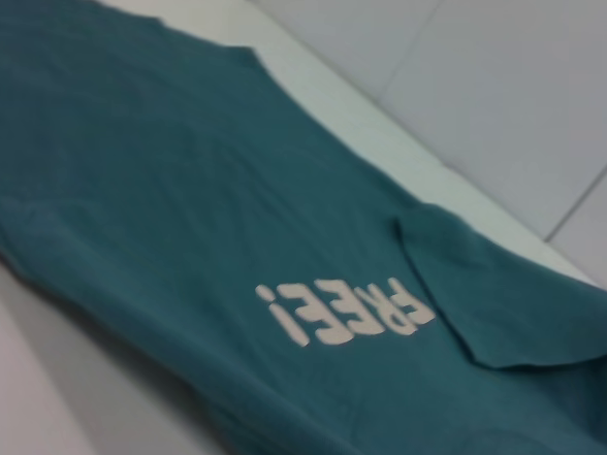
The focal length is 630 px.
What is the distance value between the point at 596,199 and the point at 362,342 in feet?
2.085

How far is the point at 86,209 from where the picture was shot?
0.354 meters

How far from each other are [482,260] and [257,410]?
0.342 m

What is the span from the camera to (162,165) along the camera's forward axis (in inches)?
17.70

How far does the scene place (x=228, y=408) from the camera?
0.889 ft

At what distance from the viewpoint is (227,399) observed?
27.1 cm

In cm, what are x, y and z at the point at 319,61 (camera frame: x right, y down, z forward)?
(3.0, -31.3, 118.5)

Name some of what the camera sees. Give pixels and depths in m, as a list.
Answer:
- shirt (182, 203): 0.418 m

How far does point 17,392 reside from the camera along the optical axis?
23.2 cm

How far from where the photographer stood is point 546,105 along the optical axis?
0.939 m

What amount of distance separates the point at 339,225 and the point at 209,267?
18.0 centimetres

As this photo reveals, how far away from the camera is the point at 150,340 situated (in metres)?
0.280

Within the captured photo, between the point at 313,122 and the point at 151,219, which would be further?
the point at 313,122

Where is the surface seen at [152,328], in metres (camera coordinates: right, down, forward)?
(-0.069, 0.046, 0.285)

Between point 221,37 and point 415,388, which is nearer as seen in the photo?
point 415,388

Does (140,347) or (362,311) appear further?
(362,311)

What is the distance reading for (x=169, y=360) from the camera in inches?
10.92

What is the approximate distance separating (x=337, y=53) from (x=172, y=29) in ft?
1.566
